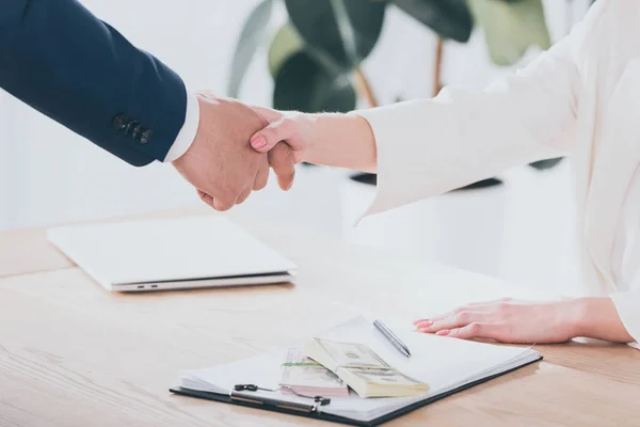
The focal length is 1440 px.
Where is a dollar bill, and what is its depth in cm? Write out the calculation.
Pixel: (364, 369)
Opposite edges: (307, 344), (422, 393)
Size in the image = sqrt((422 - 307)^2 + (393 - 344)^2) = 125 px
Actual size ≈ 12.1 cm
Distance = focal length * actual size / size in the image = 1440 * 12.1 / 125 = 139.4 cm
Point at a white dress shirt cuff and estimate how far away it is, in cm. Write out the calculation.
Pixel: (186, 129)
Opposite edges: (173, 160), (196, 96)
Size in the image = sqrt((196 - 173)^2 + (160 - 96)^2) = 68 px
Actual size ≈ 8.8 cm
Distance = focal length * actual size / size in the image = 1440 * 8.8 / 68 = 186.4 cm
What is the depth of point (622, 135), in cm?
176.2
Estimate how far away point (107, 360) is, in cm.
147.8
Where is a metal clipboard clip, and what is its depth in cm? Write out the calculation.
Pixel: (276, 402)
Opposite edges: (230, 392), (330, 402)
Size in the image = sqrt((330 - 230)^2 + (402 - 392)^2) = 100 px
Actual size ≈ 9.5 cm
Distance = focal length * actual size / size in the image = 1440 * 9.5 / 100 = 136.8 cm
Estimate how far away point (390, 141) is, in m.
1.82
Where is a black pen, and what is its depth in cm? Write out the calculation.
Pixel: (392, 337)
Opposite edges: (373, 321), (410, 356)
Size in the image = sqrt((410 - 373)^2 + (356 - 321)^2) = 51 px
Actual size ≈ 5.2 cm
Distance = focal length * actual size / size in the image = 1440 * 5.2 / 51 = 146.8 cm
